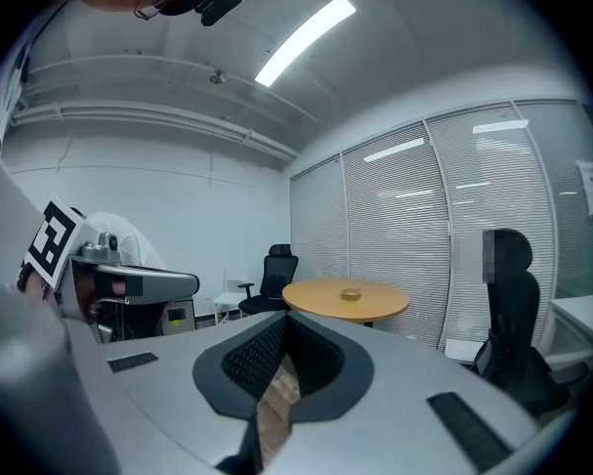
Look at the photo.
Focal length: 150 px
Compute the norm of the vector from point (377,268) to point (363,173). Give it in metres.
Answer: 1.03
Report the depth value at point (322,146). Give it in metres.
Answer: 1.93
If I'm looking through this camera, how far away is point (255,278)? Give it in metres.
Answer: 2.21
